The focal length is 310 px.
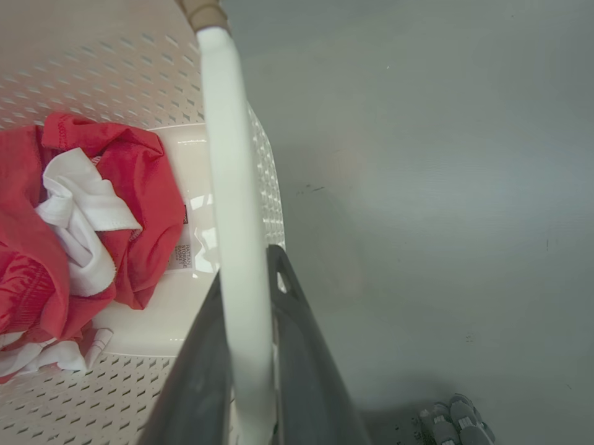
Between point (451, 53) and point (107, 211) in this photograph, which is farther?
point (451, 53)

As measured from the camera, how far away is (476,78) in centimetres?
33.1

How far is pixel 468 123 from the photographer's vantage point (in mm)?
332

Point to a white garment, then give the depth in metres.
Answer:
[82,215], 0.175 metres

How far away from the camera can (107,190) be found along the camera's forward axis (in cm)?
18.8

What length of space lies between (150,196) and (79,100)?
7.5 centimetres

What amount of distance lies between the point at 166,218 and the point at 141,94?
3.19 inches

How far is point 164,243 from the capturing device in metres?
0.210

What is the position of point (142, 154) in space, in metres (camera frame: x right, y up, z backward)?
(-0.108, 0.048, -0.207)

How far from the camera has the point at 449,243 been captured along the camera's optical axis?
0.339 meters

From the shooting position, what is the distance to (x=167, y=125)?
0.221m

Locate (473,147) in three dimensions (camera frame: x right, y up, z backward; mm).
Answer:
(179, 76, -332)

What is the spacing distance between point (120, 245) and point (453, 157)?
1.058 ft

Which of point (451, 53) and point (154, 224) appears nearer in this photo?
point (154, 224)

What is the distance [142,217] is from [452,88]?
1.059 feet

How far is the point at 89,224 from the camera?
176 mm

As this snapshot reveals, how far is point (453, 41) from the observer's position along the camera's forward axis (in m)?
0.334
